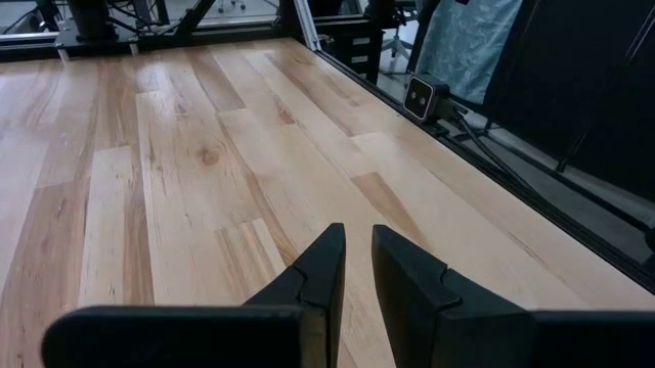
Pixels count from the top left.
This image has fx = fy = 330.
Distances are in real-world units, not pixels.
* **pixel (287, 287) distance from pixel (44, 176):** 14.5 inches
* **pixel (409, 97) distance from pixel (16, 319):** 16.5 inches
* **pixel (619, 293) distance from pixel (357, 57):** 30.9 inches
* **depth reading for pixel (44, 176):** 12.5 inches
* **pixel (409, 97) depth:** 16.7 inches
